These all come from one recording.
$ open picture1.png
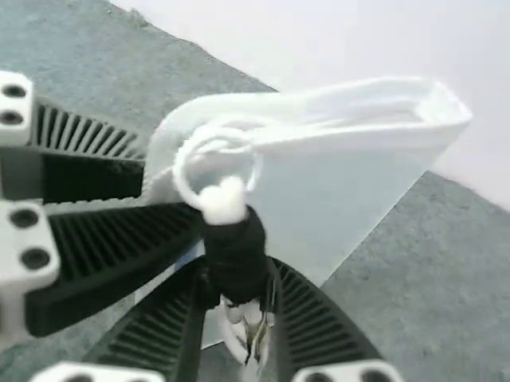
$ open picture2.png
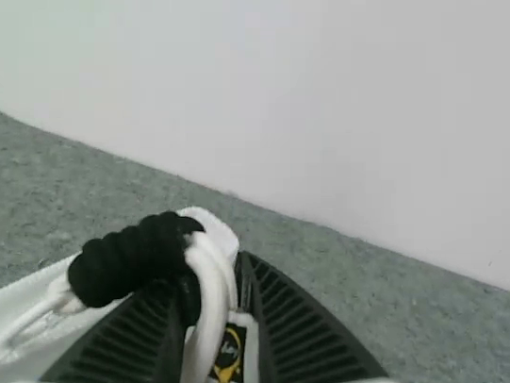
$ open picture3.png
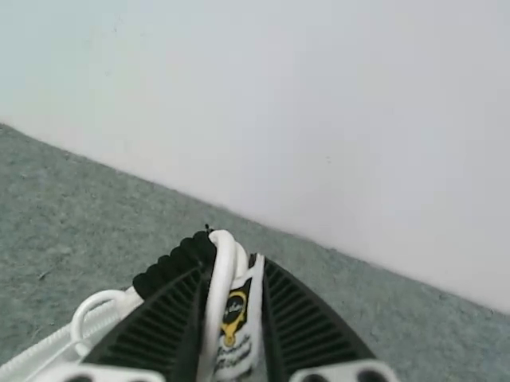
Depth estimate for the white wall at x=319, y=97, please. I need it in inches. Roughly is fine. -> 15 inches
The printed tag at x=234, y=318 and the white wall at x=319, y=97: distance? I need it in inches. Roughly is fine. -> 12 inches
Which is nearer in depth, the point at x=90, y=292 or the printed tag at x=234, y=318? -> The printed tag at x=234, y=318
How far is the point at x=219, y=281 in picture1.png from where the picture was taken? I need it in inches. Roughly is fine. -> 4 inches
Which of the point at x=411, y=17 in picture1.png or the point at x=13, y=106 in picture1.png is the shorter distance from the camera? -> The point at x=13, y=106 in picture1.png
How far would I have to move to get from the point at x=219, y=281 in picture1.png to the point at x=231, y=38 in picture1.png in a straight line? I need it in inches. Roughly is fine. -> 18 inches
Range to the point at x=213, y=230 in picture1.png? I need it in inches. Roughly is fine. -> 4 inches
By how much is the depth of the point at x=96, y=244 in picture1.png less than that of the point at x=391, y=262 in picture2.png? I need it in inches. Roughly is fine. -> 16 inches
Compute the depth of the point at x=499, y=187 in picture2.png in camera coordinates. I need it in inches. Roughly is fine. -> 19 inches
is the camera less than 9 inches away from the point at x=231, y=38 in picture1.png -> No
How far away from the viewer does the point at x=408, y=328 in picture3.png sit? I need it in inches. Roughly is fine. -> 18 inches
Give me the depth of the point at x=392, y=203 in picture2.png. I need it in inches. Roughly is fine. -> 20 inches
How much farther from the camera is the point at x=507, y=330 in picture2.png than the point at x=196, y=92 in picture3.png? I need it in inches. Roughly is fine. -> 4 inches
